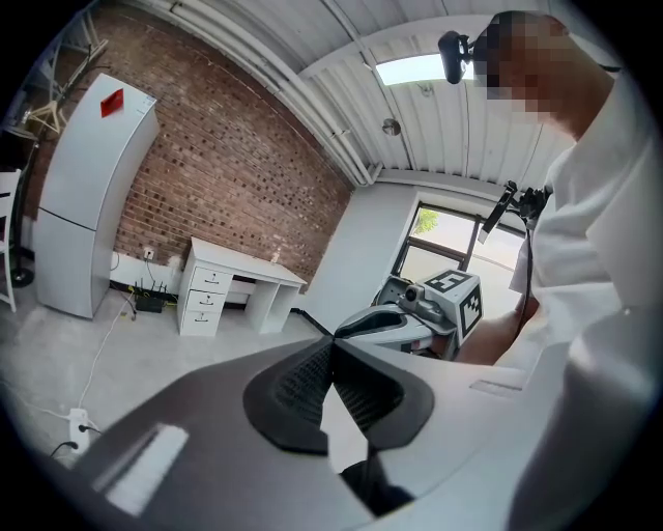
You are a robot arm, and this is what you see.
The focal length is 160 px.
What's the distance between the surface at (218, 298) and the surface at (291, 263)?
128 centimeters

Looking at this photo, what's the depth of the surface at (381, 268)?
219 centimeters

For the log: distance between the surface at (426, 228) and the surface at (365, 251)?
105 centimeters

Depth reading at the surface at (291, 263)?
233 centimeters

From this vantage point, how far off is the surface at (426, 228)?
223 centimeters

